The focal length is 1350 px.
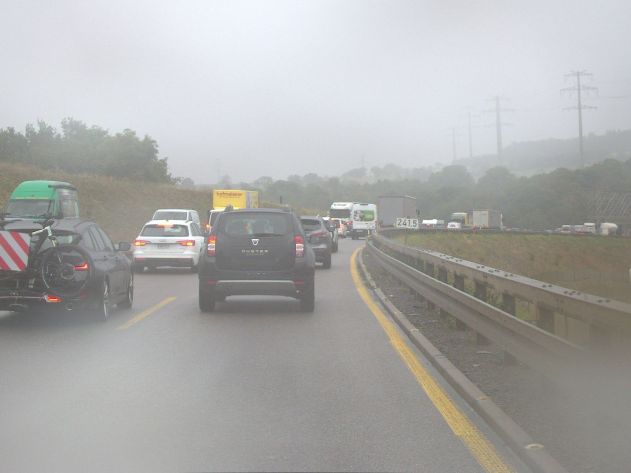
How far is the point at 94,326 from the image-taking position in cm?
1721

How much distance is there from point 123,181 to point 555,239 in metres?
11.0

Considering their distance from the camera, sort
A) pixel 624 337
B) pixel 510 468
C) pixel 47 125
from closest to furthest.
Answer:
pixel 624 337, pixel 510 468, pixel 47 125

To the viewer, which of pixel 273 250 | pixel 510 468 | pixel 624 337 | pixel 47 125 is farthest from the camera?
pixel 273 250

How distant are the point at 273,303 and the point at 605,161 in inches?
534

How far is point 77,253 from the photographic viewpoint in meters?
17.1

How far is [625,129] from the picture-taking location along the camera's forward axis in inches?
263

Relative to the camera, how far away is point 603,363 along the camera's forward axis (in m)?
6.75

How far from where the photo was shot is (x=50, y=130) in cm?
1692

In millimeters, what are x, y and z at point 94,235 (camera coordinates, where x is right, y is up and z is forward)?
(-2826, 11, 17194)

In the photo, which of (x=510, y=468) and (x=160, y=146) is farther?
(x=160, y=146)

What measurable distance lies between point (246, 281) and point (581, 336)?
13467mm

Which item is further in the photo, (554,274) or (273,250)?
(273,250)

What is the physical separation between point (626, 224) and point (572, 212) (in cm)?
28

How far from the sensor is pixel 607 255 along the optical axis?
6.72 meters

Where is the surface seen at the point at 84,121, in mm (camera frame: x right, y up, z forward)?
(-2934, 1449, 17073)

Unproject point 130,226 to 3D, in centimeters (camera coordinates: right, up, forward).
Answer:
(-235, 12, 1713)

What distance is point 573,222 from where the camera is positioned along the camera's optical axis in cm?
681

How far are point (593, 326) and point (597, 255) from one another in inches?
14.2

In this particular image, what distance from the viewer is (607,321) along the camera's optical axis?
22.0 ft

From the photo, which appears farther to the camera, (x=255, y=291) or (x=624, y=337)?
(x=255, y=291)

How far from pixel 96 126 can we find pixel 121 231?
1.36m

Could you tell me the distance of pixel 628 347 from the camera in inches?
262
